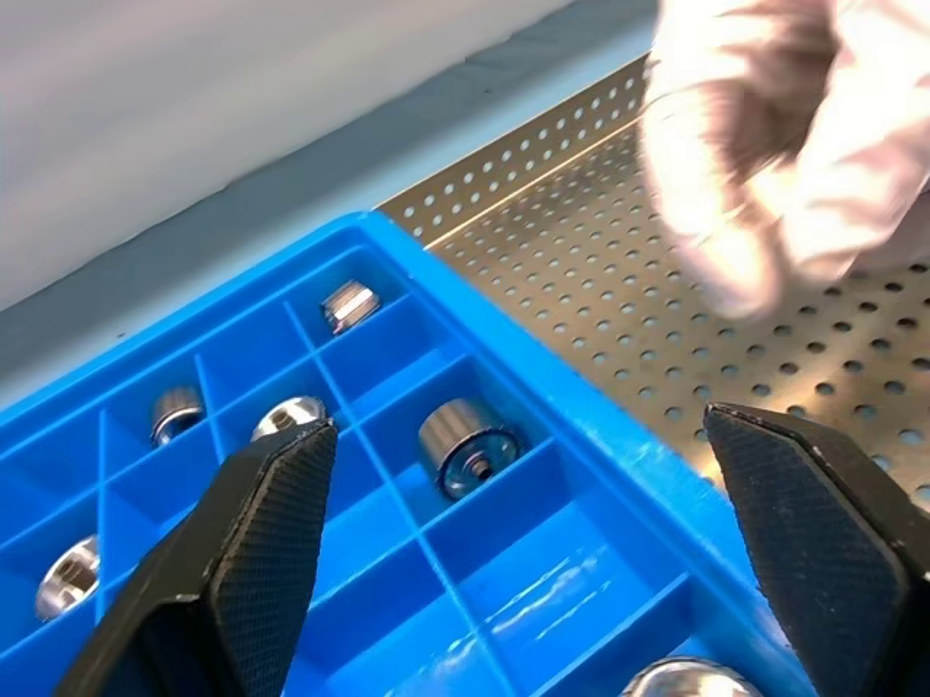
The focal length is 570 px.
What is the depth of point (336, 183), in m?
0.447
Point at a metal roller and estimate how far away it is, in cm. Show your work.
Position in the image: (467, 442)
Edges: (429, 467), (498, 419)
Span in pixels = sqrt((498 - 429)**2 + (467 - 419)**2) = 84 px
True span ~ 2.9 cm
Depth = focal length * true span / span in pixels = 570 * 2.9 / 84 = 19.7 cm
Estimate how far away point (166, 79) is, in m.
0.446
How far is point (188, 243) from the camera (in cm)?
44.3
